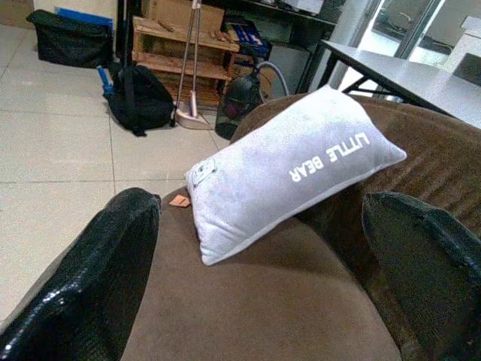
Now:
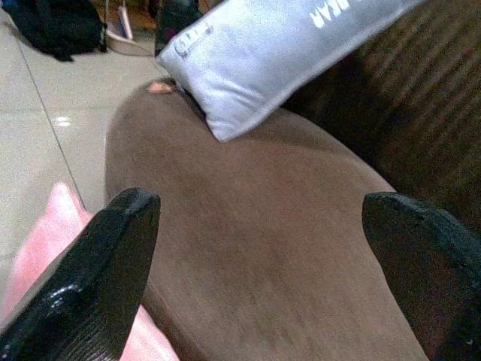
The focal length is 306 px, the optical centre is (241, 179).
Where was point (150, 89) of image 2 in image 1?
[172, 202]
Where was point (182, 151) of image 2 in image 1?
[172, 272]
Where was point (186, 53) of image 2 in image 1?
[196, 184]
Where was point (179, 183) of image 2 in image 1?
[161, 303]
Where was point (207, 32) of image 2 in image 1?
[213, 172]
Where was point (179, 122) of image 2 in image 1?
[180, 242]
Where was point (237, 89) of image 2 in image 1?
[223, 225]
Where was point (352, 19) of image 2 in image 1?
[327, 176]
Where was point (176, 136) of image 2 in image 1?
[173, 256]
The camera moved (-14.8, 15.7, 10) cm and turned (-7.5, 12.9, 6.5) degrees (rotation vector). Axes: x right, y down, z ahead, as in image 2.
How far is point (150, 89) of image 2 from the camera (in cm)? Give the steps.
In image 1: (172, 202)
Lens distortion: small
Without the rotation = (172, 202) rotated by (7.5, -12.9, -6.5) degrees = (96, 174)
Shift in y = 174 - 89 = 85 px
Pixels from centre = 174 - 179 = -5 px
Depth = (focal length * move down - pixels from centre * move ahead) / shift = (306 * 15.7 - (-5) * 10) / 85 = (4804.2 - (-50)) / 85 = 4854.2 / 85 = 57.1 cm
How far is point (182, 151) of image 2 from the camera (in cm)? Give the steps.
In image 1: (172, 272)
Lens distortion: small
Without the rotation = (172, 272) rotated by (7.5, -12.9, -6.5) degrees = (108, 246)
Shift in y = 246 - 151 = 95 px
Pixels from centre = 246 - 179 = 67 px
Depth = (focal length * move down - pixels from centre * move ahead) / shift = (306 * 15.7 - 67 * 10) / 95 = (4804.2 - 670) / 95 = 4134.2 / 95 = 43.5 cm
